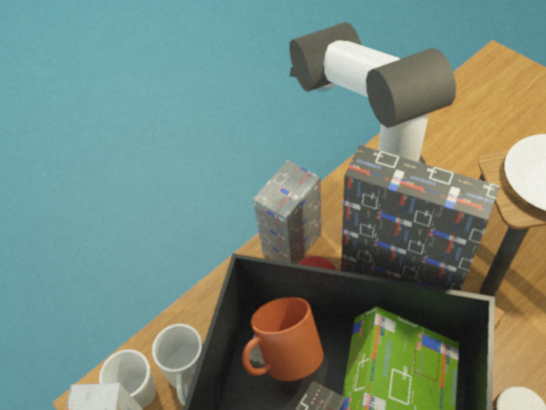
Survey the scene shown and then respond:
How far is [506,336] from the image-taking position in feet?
3.118

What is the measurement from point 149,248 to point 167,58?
969mm

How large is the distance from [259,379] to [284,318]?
110 millimetres

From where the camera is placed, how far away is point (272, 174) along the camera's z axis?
2143 millimetres

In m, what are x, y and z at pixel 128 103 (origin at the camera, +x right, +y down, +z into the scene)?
(-0.596, -0.421, 2.416)

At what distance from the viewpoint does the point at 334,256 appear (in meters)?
1.062

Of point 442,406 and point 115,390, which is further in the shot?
point 442,406

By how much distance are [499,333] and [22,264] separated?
63.33 inches

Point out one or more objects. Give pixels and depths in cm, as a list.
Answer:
- mug [177,355]: 97.2 cm
- box [288,213]: 91.3 cm
- cup [130,375]: 94.2 cm

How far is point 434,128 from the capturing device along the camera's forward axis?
1.220 m

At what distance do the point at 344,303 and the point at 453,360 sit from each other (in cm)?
18.2

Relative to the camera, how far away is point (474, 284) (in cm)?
100.8

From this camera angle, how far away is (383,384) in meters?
0.806

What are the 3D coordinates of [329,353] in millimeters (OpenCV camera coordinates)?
(92, 242, 953)

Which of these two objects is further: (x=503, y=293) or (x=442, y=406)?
(x=503, y=293)

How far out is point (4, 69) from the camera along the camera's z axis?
102.37 inches

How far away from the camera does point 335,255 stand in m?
1.063
